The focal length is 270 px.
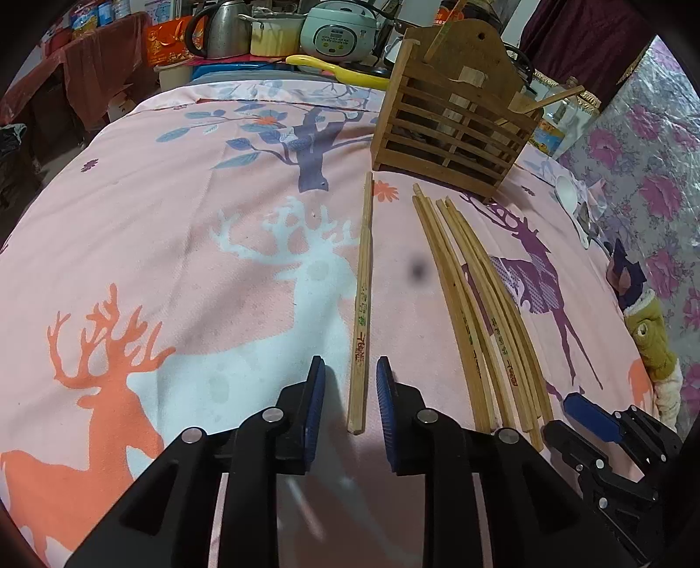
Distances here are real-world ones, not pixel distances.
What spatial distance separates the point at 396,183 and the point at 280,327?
17.5 centimetres

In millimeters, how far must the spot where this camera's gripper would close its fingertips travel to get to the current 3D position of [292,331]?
34

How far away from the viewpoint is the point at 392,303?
15.9cm

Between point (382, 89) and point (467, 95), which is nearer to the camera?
point (467, 95)

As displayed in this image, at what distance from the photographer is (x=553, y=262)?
0.237 metres

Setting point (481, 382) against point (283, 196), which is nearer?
point (481, 382)

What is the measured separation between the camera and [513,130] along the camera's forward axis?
192 millimetres

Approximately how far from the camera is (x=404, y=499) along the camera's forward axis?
100mm

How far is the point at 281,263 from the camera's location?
153 mm

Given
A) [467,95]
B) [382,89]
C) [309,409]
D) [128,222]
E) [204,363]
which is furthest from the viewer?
[382,89]

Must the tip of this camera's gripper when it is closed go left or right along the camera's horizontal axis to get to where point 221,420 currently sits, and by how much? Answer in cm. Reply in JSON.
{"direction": "left", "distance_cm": 5.8}

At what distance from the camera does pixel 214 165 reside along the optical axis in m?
0.187

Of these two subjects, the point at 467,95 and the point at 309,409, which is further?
the point at 467,95

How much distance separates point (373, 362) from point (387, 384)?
0.035 m

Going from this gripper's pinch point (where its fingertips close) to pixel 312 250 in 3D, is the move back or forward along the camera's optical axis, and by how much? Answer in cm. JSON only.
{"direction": "forward", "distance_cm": 3.3}

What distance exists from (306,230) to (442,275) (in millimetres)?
97

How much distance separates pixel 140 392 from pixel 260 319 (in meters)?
0.075

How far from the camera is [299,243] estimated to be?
6.44 inches

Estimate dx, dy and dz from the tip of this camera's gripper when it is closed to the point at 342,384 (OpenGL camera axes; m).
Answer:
(-0.004, -0.007, 0.005)

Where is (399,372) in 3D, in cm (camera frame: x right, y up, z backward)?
(2.5, -3.9, -13.7)

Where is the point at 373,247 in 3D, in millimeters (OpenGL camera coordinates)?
(15, 34, -178)

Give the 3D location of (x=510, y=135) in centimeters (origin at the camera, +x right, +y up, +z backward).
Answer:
(15.7, 16.1, -19.6)

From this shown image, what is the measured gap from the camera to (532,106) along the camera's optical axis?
0.548ft

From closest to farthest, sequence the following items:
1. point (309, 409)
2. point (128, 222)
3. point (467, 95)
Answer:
point (309, 409) → point (128, 222) → point (467, 95)

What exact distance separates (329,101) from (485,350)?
0.399 m

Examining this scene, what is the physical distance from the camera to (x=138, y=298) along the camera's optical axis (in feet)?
0.383

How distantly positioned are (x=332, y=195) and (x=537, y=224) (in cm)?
25.9
